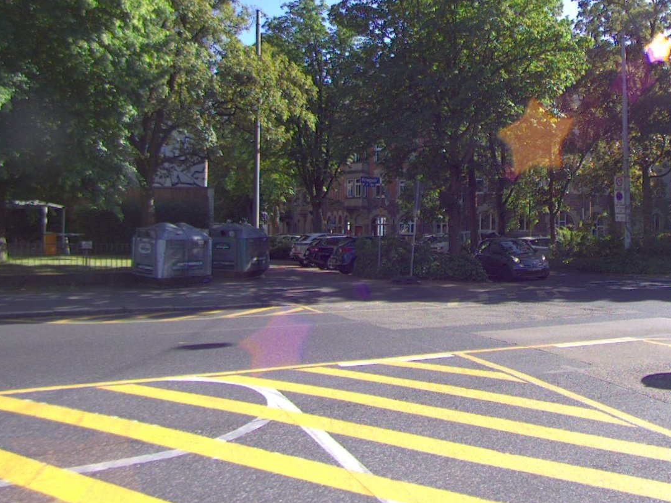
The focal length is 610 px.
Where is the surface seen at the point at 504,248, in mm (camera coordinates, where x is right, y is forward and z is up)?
(6200, 21628, 101)

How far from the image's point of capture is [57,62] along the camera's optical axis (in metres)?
17.3

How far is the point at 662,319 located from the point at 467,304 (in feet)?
13.7

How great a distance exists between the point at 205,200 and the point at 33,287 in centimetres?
2118

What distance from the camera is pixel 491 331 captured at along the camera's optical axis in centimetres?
876

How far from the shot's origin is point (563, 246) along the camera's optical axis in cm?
2861

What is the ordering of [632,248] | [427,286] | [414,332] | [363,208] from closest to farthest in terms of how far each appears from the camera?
1. [414,332]
2. [427,286]
3. [632,248]
4. [363,208]

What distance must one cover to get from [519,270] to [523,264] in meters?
0.51

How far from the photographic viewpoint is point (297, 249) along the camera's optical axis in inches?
1154

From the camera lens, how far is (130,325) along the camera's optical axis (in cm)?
1043

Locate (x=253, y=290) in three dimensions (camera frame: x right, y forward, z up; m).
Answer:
(-1.94, 15.44, -0.91)

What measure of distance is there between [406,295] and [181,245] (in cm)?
608

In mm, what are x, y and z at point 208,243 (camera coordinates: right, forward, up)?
(-3384, 17462, 219)

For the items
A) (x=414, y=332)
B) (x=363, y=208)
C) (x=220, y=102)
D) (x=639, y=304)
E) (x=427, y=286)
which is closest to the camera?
(x=414, y=332)

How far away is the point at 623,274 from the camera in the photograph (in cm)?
2079

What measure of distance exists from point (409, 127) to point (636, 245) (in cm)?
1602

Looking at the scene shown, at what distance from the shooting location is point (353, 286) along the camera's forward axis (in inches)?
654

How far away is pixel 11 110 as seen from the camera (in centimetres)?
1711

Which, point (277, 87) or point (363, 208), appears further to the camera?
point (363, 208)

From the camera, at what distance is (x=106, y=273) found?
56.8 feet

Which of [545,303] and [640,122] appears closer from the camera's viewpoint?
[545,303]

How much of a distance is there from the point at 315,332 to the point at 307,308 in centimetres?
361

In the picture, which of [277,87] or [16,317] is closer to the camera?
[16,317]
